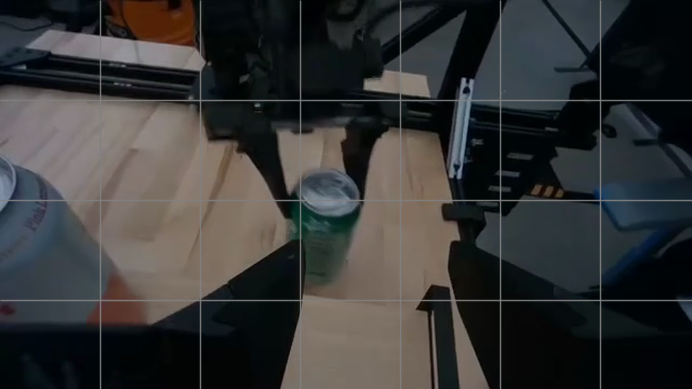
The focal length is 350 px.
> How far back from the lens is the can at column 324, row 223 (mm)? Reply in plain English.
The camera sees the can at column 324, row 223 at a depth of 287 mm.
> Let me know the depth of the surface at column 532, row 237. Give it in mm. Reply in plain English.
Measured from the camera, the surface at column 532, row 237 is 1497 mm away.
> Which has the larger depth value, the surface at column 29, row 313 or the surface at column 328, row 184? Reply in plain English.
Between the surface at column 29, row 313 and the surface at column 328, row 184, the greater distance from the camera belongs to the surface at column 328, row 184.
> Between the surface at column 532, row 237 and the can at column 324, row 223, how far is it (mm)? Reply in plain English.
The distance separating the can at column 324, row 223 and the surface at column 532, row 237 is roughly 1464 mm.
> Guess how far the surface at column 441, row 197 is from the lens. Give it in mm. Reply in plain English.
The distance between the lens and the surface at column 441, row 197 is 508 mm.
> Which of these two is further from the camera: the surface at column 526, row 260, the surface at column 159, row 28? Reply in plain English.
Looking at the surface at column 526, row 260 and the surface at column 159, row 28, the one further back is the surface at column 159, row 28.
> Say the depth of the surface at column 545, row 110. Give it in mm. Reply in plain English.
The range from the camera to the surface at column 545, row 110 is 637 mm.
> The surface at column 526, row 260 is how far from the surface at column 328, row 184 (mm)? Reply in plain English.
The real-world distance between the surface at column 328, row 184 and the surface at column 526, row 260 is approximately 1358 mm.
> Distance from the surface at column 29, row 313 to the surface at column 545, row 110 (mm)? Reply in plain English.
distance from the surface at column 545, row 110 to the surface at column 29, row 313 is roughly 728 mm
